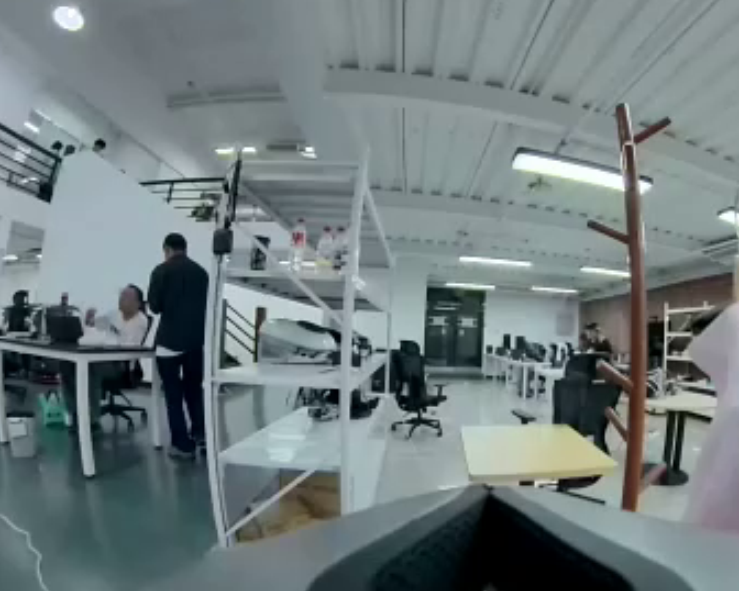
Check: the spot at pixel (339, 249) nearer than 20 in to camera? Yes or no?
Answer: no
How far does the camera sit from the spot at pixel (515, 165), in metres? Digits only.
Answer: 2.176
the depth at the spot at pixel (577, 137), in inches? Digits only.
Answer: 76.6
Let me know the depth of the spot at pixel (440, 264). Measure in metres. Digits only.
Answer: 4.884
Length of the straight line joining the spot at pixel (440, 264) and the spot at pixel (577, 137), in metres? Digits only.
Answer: 3.045
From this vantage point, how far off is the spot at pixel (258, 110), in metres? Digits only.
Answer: 3.250
